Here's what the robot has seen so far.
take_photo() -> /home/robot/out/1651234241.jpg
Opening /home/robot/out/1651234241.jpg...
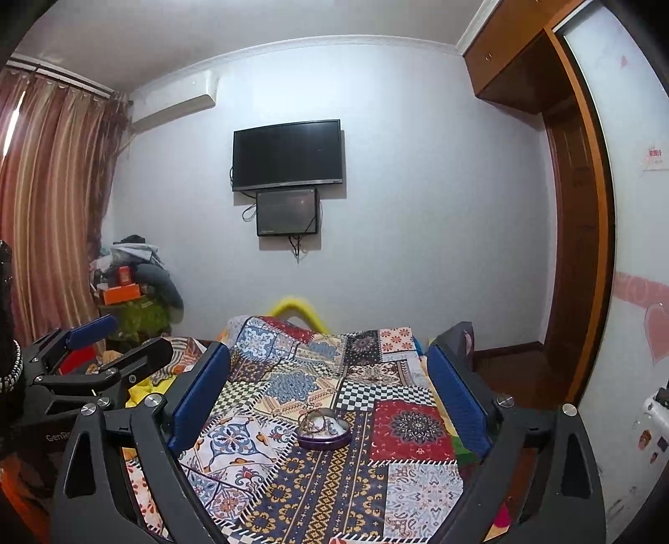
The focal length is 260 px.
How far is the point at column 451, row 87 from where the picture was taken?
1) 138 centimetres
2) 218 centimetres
1
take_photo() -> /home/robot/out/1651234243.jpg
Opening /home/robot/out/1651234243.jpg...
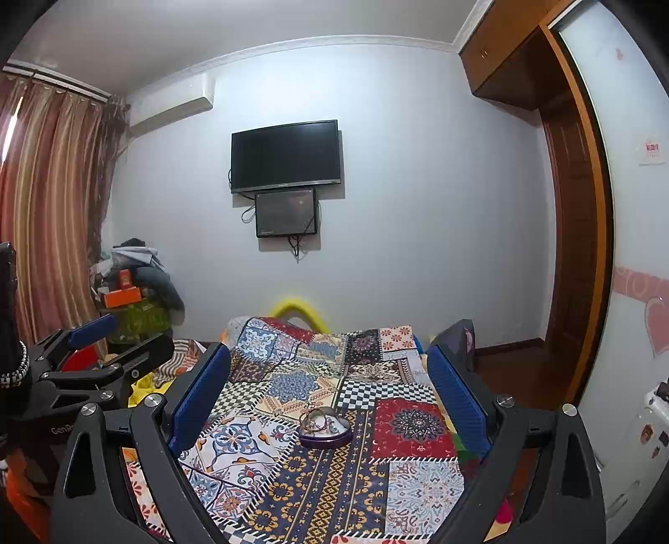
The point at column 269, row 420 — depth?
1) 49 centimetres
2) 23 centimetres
1
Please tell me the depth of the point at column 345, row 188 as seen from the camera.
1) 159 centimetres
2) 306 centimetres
1
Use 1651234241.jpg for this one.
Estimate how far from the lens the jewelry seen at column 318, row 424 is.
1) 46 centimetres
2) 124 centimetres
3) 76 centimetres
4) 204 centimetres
1
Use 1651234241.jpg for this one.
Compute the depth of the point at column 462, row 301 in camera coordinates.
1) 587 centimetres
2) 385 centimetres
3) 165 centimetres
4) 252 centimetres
3
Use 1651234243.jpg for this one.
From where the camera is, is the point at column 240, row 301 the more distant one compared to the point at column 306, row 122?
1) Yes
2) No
1
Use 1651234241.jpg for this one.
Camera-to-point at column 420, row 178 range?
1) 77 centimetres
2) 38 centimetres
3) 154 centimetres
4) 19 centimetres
3
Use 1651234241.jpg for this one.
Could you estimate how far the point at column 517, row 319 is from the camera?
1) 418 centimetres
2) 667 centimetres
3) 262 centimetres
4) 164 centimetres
4
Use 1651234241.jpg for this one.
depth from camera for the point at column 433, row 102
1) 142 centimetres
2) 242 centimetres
1
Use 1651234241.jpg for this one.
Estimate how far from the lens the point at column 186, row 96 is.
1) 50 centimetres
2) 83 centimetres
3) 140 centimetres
3
